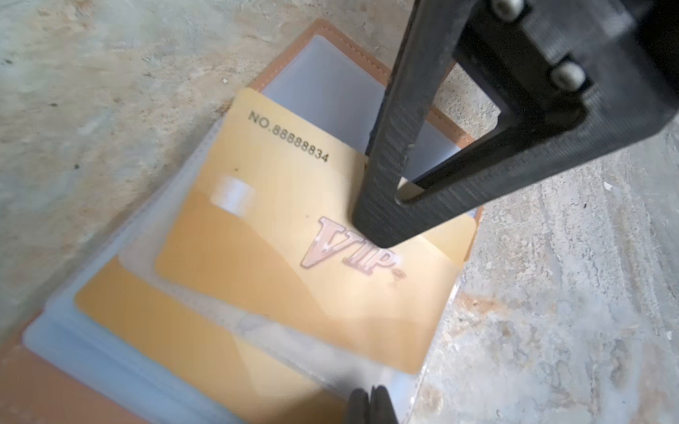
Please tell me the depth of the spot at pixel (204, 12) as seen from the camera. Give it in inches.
About 5.5 inches from the camera.
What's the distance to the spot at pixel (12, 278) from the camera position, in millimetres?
Roughly 93 millimetres.
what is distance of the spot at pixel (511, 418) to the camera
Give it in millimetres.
Roughly 118 millimetres.
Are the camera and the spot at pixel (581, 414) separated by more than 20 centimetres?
no
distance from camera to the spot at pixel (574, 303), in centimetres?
About 14.6 centimetres from the camera.
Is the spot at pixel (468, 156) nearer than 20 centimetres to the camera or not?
yes
